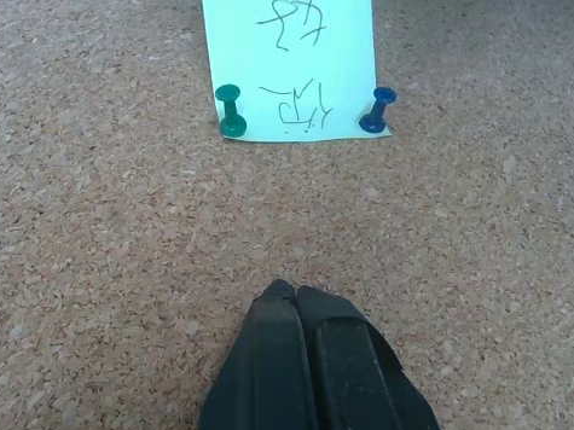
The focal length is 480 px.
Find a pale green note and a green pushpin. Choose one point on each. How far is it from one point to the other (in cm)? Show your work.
Pale green note: at (290, 38), depth ≈ 14.4 cm
Green pushpin: at (233, 122), depth ≈ 13.6 cm
Gap across the image ≈ 3.3 cm
Depth gap = 14.4 - 13.6 = 0.8 cm
Straight-line distance = sqrt(gap across the image^2 + depth gap^2) = sqrt(3.3^2 + 0.8^2) = 3.4 cm
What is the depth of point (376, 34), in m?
0.17
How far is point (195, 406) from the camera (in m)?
0.09
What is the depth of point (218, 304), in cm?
10.6
